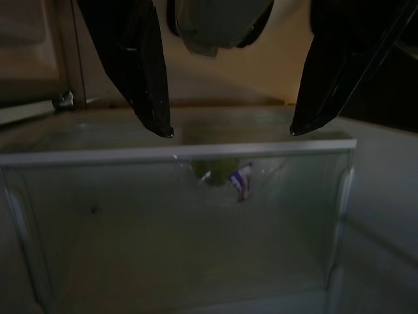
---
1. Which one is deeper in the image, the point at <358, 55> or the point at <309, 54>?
the point at <309, 54>
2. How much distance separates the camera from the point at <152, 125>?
approx. 9.6 centimetres
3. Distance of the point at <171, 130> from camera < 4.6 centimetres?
no
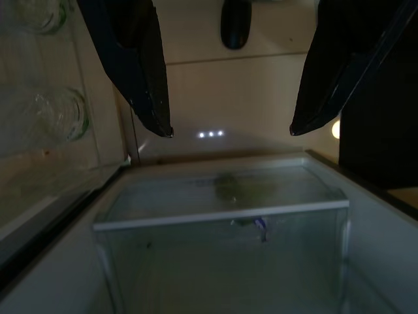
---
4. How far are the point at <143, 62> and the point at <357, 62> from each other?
approx. 5.6 centimetres
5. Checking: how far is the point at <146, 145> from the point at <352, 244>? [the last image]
approx. 49.1 centimetres
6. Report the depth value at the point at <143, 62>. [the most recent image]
approx. 7.2 centimetres
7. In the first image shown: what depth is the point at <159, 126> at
approx. 9.8 centimetres
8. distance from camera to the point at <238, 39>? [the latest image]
approx. 66.1 centimetres
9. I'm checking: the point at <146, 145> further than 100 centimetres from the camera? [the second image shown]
no
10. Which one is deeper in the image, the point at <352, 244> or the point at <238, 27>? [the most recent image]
the point at <238, 27>
